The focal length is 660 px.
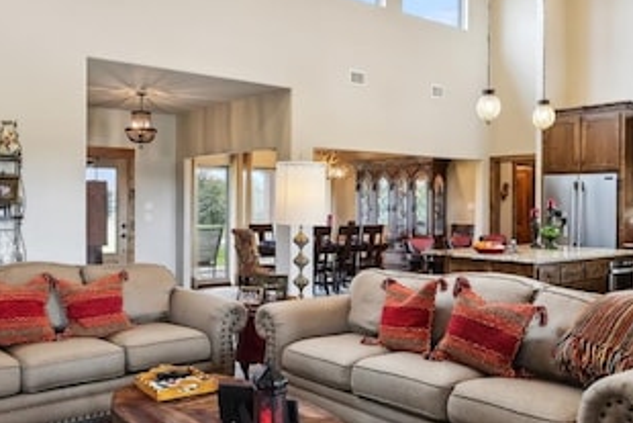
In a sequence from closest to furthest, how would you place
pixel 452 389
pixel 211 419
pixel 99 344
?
pixel 211 419 → pixel 452 389 → pixel 99 344

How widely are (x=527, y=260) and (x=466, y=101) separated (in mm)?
4344

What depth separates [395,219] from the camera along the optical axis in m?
12.4

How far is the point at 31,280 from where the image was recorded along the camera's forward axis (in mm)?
4020

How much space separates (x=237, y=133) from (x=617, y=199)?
461cm

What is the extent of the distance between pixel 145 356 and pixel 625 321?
8.36ft

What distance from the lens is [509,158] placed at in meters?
9.83

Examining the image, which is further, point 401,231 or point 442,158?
point 401,231

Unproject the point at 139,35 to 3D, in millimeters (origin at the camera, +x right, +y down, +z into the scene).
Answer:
(-1640, -1621, 5935)

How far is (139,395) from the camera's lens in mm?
2951

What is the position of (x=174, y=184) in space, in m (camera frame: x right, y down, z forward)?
(-2.05, -0.38, 9.25)

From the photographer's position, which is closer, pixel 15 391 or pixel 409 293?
pixel 15 391

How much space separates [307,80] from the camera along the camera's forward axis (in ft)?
24.3

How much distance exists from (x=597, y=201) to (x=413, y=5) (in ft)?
11.2

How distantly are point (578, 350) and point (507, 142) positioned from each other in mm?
7068

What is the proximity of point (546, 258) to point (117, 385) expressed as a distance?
3.87 meters

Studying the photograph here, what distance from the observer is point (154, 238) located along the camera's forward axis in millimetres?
9036

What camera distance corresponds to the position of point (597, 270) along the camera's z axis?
6650 millimetres

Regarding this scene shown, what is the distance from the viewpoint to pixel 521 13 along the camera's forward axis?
31.3 ft

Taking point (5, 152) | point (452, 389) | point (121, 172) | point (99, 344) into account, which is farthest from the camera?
point (121, 172)

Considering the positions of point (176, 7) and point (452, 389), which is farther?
point (176, 7)

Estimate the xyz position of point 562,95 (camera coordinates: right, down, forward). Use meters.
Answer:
(3.38, -1.62, 9.50)

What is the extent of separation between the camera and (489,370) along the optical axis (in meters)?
3.35
